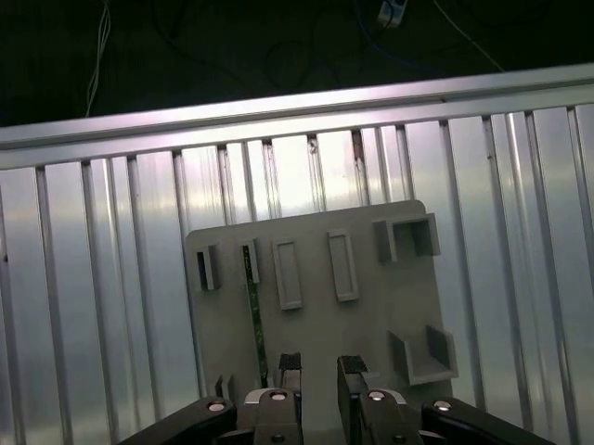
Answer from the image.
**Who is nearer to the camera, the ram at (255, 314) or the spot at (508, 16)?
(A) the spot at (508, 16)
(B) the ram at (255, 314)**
B

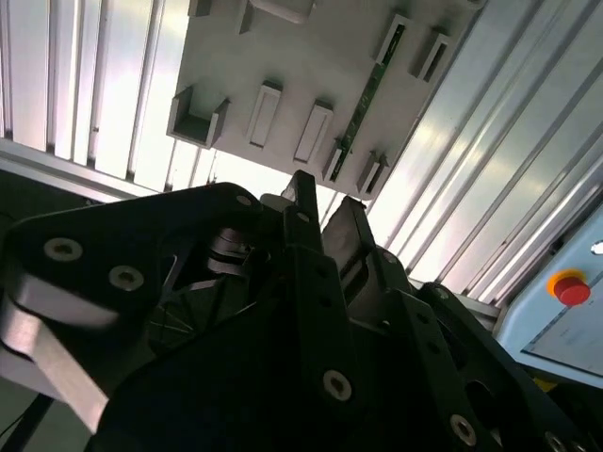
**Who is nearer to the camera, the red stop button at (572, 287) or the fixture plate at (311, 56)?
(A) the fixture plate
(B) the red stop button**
A

